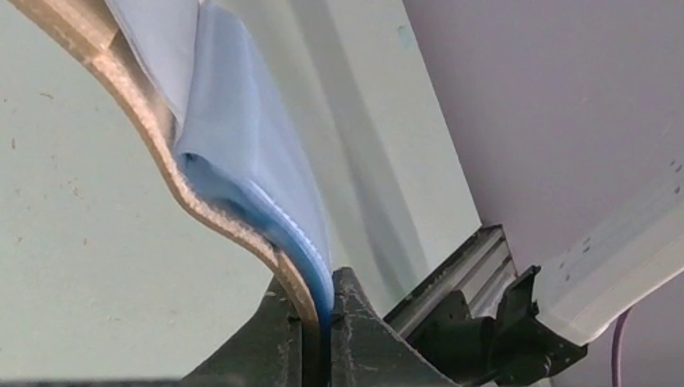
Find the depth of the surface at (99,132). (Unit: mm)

344 mm.

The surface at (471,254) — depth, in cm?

74.0 cm.

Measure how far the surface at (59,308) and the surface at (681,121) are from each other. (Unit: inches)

27.7 in.

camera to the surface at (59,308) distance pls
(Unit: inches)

11.6 in.

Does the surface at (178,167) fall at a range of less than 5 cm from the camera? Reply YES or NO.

NO.

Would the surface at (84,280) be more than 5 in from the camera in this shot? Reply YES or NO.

YES.

